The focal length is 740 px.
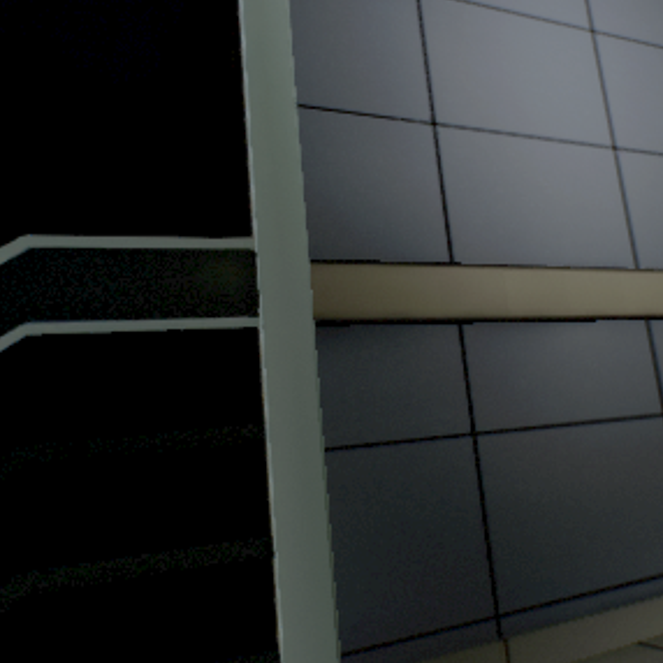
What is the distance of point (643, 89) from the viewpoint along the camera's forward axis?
282 cm

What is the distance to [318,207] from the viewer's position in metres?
2.09

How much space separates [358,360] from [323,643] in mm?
1109

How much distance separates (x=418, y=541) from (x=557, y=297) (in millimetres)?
875

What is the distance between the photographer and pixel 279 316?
1054 millimetres

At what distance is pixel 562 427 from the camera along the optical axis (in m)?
2.35

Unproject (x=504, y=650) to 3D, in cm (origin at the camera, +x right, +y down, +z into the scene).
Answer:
(47, 85, 211)

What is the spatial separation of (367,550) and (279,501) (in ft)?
3.44

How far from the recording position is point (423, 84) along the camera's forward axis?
7.64 ft

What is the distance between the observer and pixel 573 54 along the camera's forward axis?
2.67m

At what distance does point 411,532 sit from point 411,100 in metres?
1.29

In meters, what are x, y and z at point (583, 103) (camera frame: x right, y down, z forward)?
(0.94, -0.85, 2.65)

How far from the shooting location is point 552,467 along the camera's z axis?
90.9 inches

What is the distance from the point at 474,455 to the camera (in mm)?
2188

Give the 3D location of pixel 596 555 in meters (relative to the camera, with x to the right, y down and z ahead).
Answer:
(0.81, 0.67, 2.33)

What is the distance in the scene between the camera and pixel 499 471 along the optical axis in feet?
7.28
